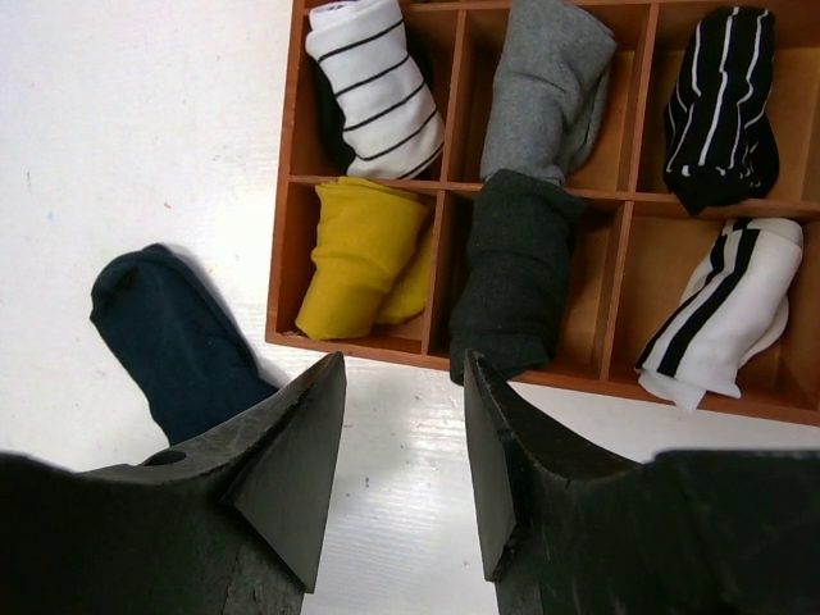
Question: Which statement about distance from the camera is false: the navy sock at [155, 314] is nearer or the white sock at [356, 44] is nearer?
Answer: the navy sock is nearer

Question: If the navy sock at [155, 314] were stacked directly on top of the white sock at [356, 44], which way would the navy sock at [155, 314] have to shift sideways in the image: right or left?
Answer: right

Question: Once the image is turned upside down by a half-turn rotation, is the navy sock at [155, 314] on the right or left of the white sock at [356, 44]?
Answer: right

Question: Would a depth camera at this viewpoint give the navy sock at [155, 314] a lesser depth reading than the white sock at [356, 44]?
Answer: no

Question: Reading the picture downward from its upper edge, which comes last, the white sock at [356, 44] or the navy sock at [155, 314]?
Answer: the navy sock

